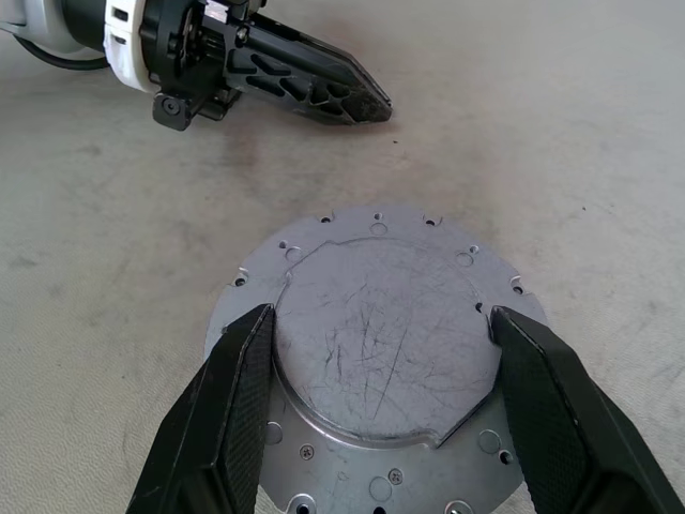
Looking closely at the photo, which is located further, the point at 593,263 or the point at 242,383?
the point at 593,263

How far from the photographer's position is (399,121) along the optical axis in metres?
0.204

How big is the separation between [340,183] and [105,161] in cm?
11.1

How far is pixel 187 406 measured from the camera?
70mm

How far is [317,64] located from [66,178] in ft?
0.405

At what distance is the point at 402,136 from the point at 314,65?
54 millimetres

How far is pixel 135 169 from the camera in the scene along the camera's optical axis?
0.191m

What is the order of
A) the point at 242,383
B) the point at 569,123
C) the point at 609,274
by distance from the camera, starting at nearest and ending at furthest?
the point at 242,383
the point at 609,274
the point at 569,123

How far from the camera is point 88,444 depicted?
128 millimetres

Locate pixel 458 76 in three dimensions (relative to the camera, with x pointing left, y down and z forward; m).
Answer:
(-0.066, -0.097, 0.226)

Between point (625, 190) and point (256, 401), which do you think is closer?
point (256, 401)

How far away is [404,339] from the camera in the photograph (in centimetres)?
9.8

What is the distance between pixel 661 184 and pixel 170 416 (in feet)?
0.692

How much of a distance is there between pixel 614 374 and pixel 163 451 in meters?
0.134

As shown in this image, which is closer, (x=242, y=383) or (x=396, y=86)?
(x=242, y=383)

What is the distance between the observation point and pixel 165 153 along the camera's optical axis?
0.196m

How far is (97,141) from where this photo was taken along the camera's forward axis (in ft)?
0.660

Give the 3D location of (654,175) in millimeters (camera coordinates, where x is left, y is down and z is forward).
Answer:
(-141, -36, 184)

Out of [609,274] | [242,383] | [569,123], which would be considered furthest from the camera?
[569,123]

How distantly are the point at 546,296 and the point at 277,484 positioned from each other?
112mm

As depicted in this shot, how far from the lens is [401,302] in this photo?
10.5 cm

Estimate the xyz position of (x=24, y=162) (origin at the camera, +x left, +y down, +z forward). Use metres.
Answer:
(0.145, -0.044, 0.193)

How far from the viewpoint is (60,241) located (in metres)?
0.169
